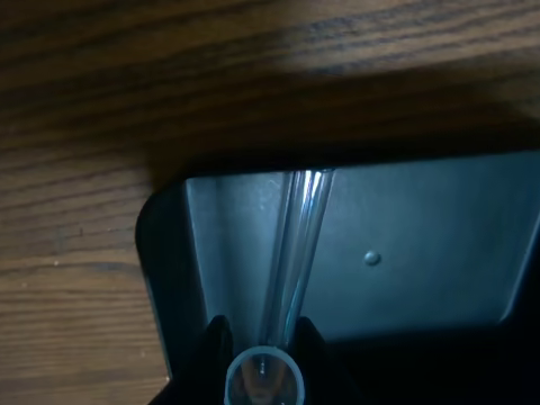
the spot at pixel x=55, y=192 depth estimate ... 14.4 cm
distance camera to the spot at pixel x=169, y=273 ... 14.1 cm
the spot at pixel x=437, y=98 depth from viewpoint ... 14.4 cm
the spot at pixel x=206, y=236 z distance from camera ... 15.6 cm
more distant of the spot at pixel x=209, y=206 / the spot at pixel x=456, y=263 ... The spot at pixel x=456, y=263
